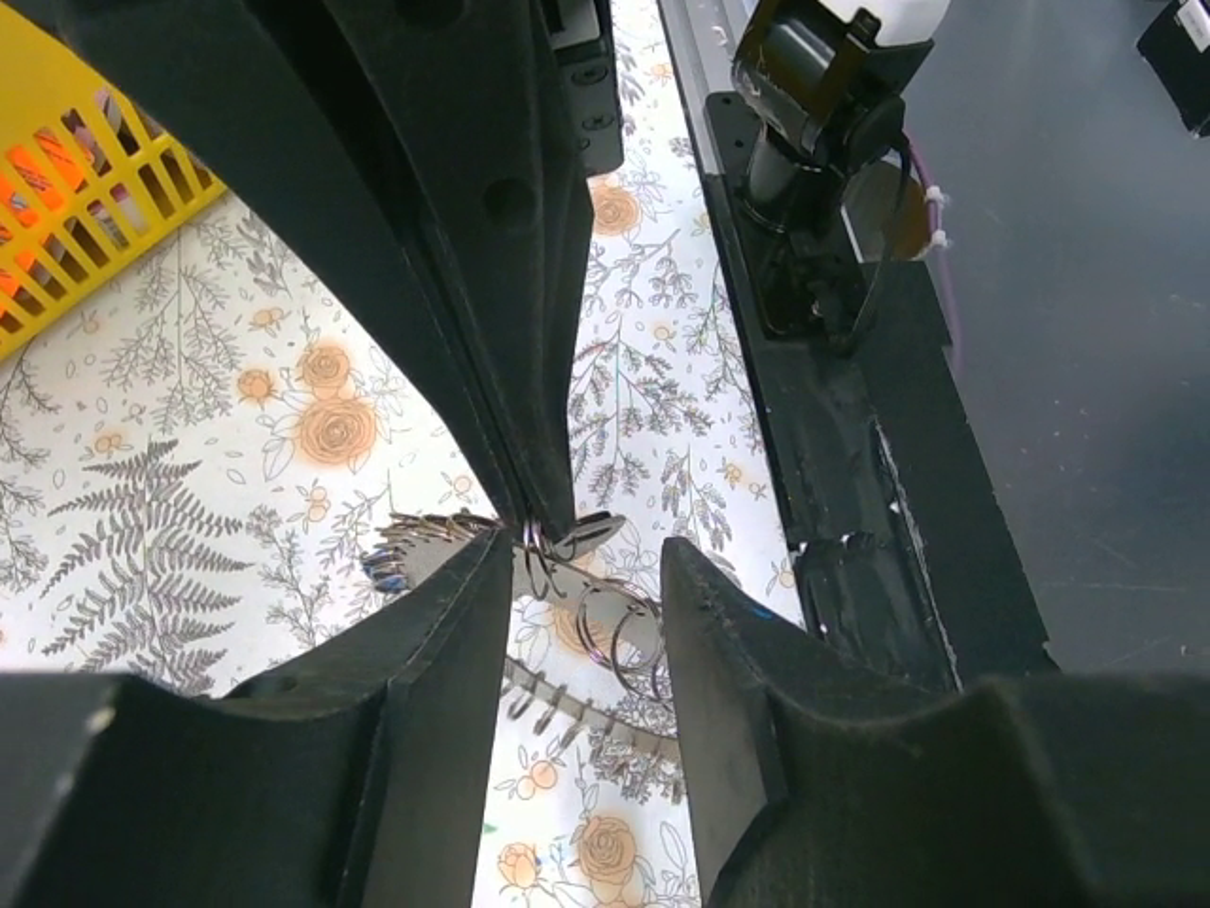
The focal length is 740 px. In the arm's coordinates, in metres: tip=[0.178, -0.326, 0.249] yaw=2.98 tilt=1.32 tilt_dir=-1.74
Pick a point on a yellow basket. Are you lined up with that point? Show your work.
Yellow basket: at (99, 184)
Where the gripper would land, going straight down: (566, 701)
Error right in the image ≈ -0.248 m
Error up in the image ≈ 0.243 m
Image right, in the arm's axes = (cos(yaw), sin(yaw)) = (cos(2.98), sin(2.98)) = (-0.987, 0.161)
Image up, in the arm's axes = (-sin(yaw), cos(yaw)) = (-0.161, -0.987)
Move = error right * image right + error up * image up = -0.248 * (-0.987, 0.161) + 0.243 * (-0.161, -0.987) = (0.206, -0.280) m
Target = tip + move = (0.178, -0.326) + (0.206, -0.280) = (0.384, -0.606) m
Length of the move = sqrt(0.206^2 + (-0.280)^2) = 0.348 m
Lined up (within 0.02 m)? 0.348 >= 0.02, so no
